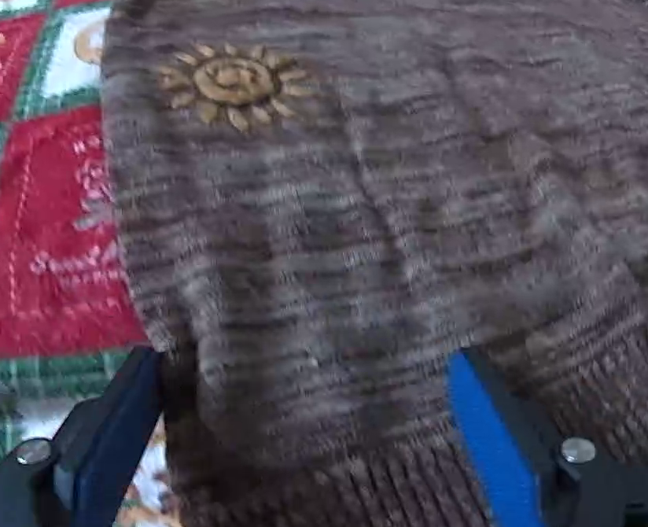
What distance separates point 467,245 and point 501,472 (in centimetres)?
7.8

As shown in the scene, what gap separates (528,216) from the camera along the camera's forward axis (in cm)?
15.3

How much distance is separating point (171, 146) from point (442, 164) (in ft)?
0.298

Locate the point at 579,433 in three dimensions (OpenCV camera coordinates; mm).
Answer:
(72, 49, 116)

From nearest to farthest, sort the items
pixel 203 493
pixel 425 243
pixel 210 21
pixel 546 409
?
pixel 203 493, pixel 546 409, pixel 425 243, pixel 210 21

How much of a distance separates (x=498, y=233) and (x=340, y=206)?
0.171ft

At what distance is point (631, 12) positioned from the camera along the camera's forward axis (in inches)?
10.87

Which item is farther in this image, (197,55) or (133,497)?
(197,55)

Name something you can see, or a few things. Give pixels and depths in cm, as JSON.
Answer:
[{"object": "brown knitted sweater", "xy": [396, 132], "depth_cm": 16.5}]

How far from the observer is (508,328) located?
13.1 centimetres

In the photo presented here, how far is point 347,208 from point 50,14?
194 mm

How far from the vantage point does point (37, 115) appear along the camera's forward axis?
153 millimetres

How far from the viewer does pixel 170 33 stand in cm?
18.2

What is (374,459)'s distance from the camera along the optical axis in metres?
0.109

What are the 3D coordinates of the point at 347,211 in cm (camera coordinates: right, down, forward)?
(0.7, -1.6, 14.3)

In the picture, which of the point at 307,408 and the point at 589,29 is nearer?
the point at 307,408

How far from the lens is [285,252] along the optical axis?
13.3 centimetres

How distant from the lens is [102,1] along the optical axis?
206mm
